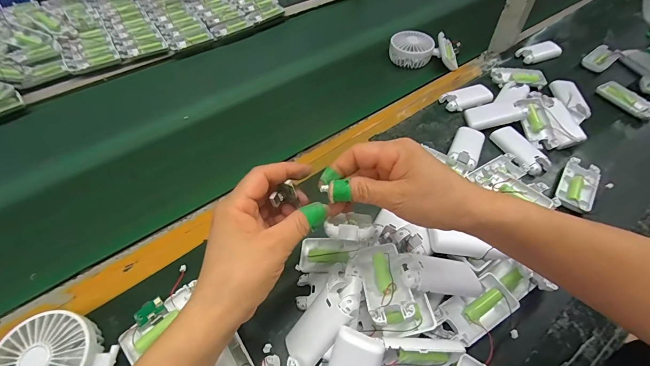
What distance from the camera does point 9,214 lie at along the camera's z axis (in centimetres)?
45.4

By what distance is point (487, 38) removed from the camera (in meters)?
0.65

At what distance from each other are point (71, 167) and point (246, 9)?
0.51 m

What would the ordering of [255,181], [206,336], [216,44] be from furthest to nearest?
[216,44] > [255,181] > [206,336]

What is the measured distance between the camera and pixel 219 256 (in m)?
0.23

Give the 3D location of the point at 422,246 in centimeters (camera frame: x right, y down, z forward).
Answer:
(11.0, 7.2, 36.8)

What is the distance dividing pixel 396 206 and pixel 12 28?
2.695ft

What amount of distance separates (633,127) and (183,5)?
938 mm

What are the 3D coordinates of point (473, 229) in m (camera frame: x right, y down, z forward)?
(0.118, 0.037, 0.257)

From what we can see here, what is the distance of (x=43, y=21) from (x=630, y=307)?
996mm

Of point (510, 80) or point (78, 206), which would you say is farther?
point (510, 80)

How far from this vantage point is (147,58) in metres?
0.66

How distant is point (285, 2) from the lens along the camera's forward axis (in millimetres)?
793

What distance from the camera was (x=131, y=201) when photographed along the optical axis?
19.52 inches

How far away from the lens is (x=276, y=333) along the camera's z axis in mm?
354

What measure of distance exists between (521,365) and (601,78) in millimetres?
612

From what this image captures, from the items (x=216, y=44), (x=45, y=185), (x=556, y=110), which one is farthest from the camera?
(x=216, y=44)

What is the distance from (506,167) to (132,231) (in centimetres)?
57.7

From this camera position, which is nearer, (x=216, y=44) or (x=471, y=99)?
(x=471, y=99)

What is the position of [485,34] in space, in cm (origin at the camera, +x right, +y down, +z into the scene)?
(31.9, -29.6, 64.4)

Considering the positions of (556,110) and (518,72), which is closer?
(556,110)

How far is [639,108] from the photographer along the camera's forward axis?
1.794ft

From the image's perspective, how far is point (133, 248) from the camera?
1.366ft
